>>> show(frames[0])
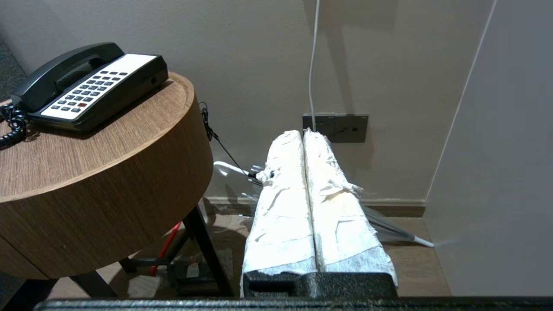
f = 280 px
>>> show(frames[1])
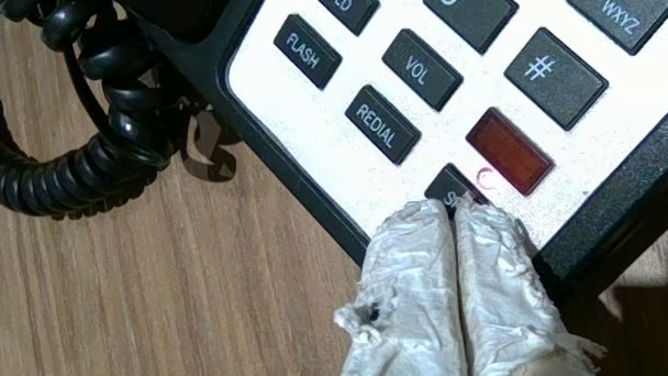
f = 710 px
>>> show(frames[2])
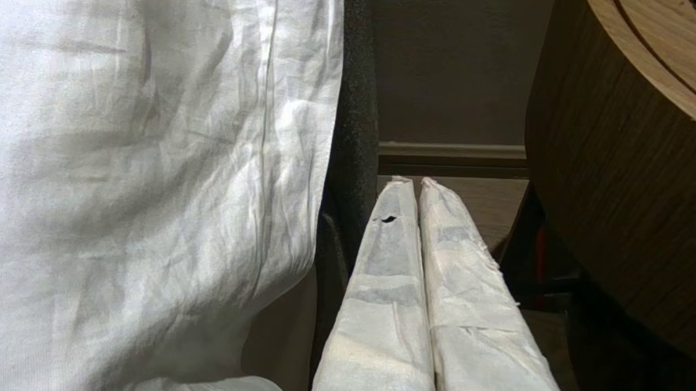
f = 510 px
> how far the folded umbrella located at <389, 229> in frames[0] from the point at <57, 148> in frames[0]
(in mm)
They're about 860 mm apart.
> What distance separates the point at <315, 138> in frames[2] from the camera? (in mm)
Roughly 256 mm from the viewpoint.
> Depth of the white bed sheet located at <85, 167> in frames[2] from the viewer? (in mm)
Roughly 170 mm.
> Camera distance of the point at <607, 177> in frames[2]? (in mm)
Its depth is about 278 mm.
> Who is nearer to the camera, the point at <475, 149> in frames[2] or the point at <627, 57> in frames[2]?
The point at <627, 57> in frames[2] is nearer the lens.
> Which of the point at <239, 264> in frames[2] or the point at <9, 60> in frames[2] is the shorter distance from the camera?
Should be the point at <9, 60> in frames[2].
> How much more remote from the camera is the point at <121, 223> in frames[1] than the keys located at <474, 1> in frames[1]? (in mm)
Depth difference is 85 mm.
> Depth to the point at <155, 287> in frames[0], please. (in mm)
Roughly 841 mm.
